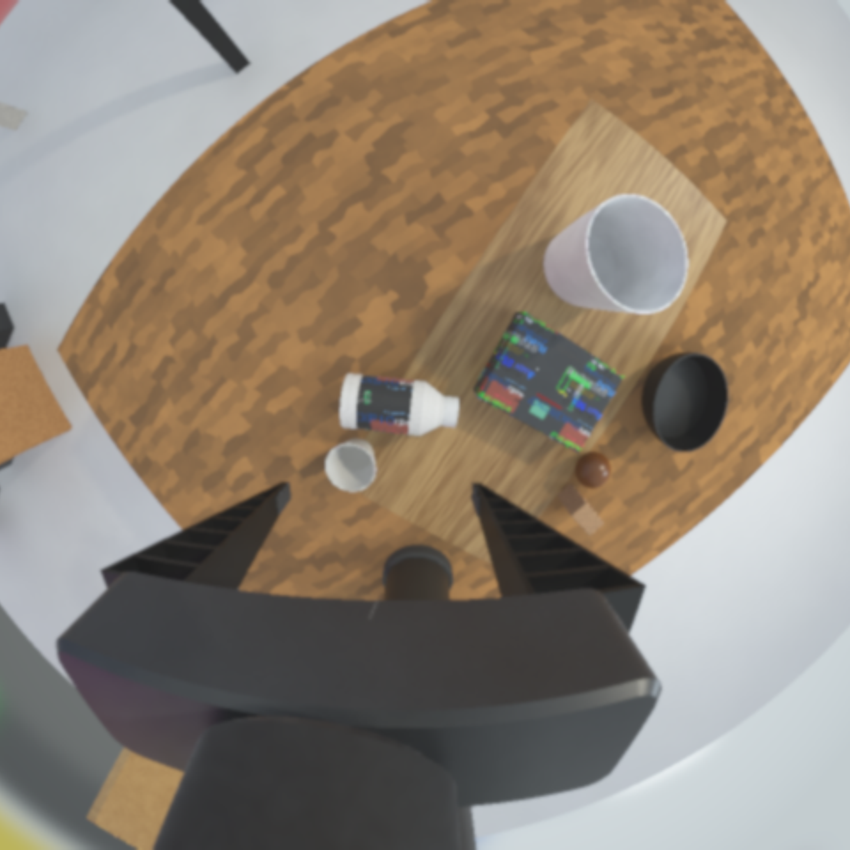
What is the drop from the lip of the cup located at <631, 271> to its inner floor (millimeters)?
126 millimetres.
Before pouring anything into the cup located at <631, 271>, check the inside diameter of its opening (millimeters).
94 millimetres.
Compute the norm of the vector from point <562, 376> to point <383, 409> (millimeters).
177 millimetres.
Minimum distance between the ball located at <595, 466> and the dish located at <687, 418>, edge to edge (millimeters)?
63 millimetres.
